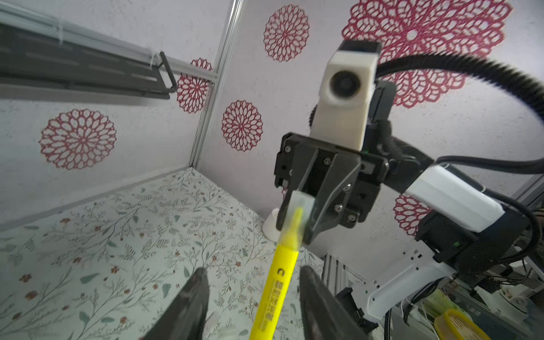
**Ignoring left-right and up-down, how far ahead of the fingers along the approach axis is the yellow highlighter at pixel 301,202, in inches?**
Around 1.7in to go.

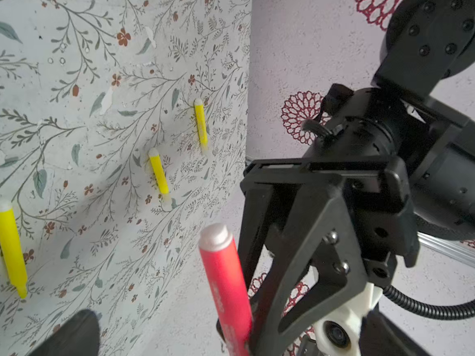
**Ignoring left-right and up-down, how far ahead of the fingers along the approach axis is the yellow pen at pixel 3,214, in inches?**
Around 5.8in to go.

